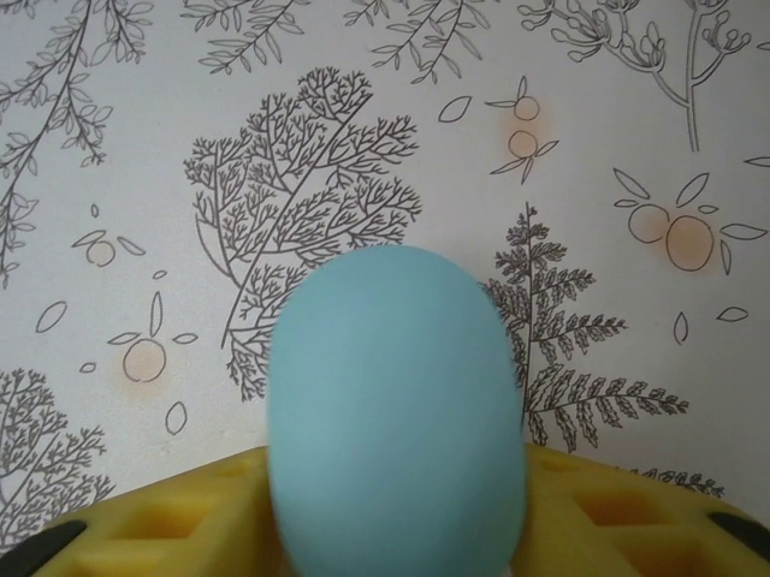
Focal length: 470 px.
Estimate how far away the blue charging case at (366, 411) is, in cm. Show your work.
Actual span: about 4.1 cm
Edges: (267, 411), (522, 411)
Span in the image = 522 - 267 = 255 px
Distance from the camera = focal length * actual span / span in the image = 470 * 4.1 / 255 = 7.6 cm
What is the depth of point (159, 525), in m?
0.07
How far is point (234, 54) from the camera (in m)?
0.11
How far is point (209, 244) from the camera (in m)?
0.10
